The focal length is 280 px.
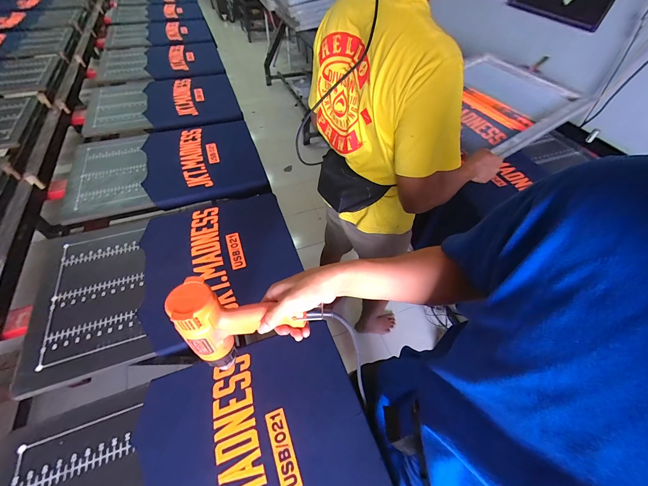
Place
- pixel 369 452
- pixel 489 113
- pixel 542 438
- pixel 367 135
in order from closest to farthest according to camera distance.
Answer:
pixel 542 438, pixel 369 452, pixel 367 135, pixel 489 113

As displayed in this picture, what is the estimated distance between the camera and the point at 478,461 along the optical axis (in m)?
0.268

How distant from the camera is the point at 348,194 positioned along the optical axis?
0.809 m

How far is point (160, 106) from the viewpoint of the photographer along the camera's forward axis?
128.3cm

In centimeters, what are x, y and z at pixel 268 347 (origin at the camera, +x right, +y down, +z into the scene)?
(-11.5, 21.7, 58.7)

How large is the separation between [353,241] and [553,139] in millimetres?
910

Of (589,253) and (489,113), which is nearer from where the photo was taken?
(589,253)

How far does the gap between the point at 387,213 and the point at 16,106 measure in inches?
65.32

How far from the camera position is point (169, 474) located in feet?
1.540

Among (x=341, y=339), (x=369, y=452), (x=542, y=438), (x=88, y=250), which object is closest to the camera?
(x=542, y=438)

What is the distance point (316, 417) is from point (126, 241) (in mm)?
663

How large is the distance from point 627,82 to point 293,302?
1.460 meters

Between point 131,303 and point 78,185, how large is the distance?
0.547 m

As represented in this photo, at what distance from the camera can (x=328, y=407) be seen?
1.755 ft

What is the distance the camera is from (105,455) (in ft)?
1.562

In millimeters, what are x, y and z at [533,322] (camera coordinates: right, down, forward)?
(167, 64, 224)

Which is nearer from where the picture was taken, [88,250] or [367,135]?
[367,135]

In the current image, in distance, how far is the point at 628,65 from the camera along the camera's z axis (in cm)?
102.3

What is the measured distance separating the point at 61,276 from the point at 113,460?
1.522ft

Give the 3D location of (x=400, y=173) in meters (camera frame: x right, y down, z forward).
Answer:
(0.181, -0.164, 0.663)

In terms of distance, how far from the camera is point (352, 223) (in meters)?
0.908

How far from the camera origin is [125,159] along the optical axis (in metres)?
1.017

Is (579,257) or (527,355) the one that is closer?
(579,257)
